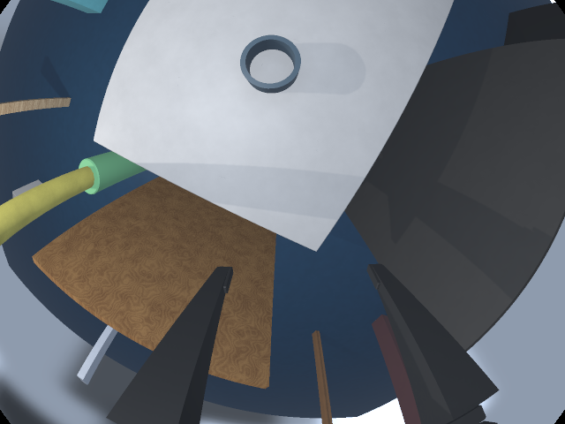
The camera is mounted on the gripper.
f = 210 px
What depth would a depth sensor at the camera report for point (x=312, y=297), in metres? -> 1.503 meters
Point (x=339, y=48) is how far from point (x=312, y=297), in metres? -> 1.527 meters
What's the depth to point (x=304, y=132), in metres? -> 0.356 meters
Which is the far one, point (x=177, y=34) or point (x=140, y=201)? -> point (x=140, y=201)
